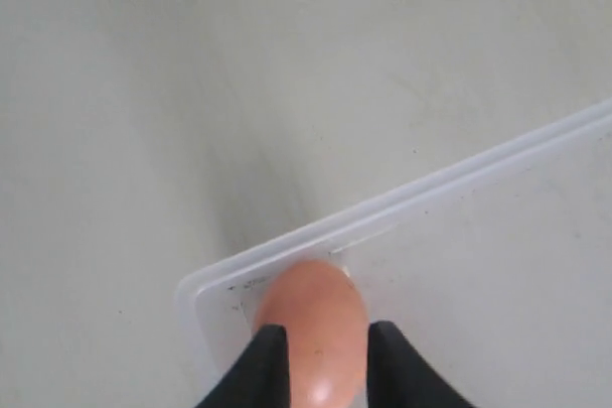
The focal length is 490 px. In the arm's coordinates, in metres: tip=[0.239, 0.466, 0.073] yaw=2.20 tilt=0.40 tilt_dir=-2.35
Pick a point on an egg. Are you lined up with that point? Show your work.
Egg: pixel (312, 299)
Spot straight below the gripper: (331, 334)
Gap right in the image ~ -0.007 m
Gap up in the image ~ 0.010 m
Image right, in the arm's axes = (cos(yaw), sin(yaw)) = (cos(2.20), sin(2.20)) = (-0.589, 0.808)
Image up, in the arm's axes = (-sin(yaw), cos(yaw)) = (-0.808, -0.589)
Move = gap right * image right + gap up * image up = -0.007 * (-0.589, 0.808) + 0.010 * (-0.808, -0.589) = (-0.004, -0.012) m
New position = tip + move = (0.239, 0.466) + (-0.004, -0.012) = (0.235, 0.454) m
Length of the move = sqrt((-0.004)**2 + (-0.012)**2) = 0.013 m
Lined up (within 0.02 m)? 0.013 < 0.02, so yes
